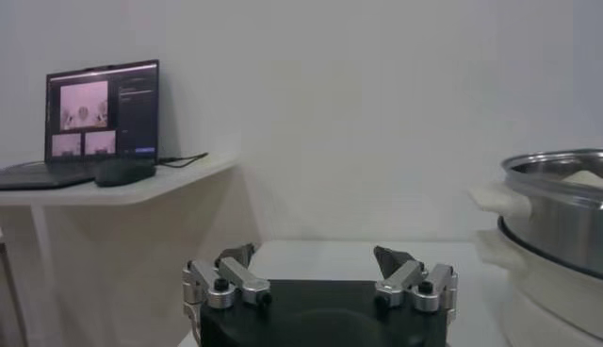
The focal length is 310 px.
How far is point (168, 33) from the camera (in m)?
0.74
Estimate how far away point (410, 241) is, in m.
0.69
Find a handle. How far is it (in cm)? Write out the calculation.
Position in the image: (495, 198)
Opposite edges: (469, 189), (531, 208)
Apparent size = sqrt((531 - 469)^2 + (208 - 189)^2) = 65 px
Actual size ≈ 6.5 cm
Depth = focal length * actual size / apparent size = 310 * 6.5 / 65 = 31.0 cm
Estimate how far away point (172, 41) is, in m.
0.74
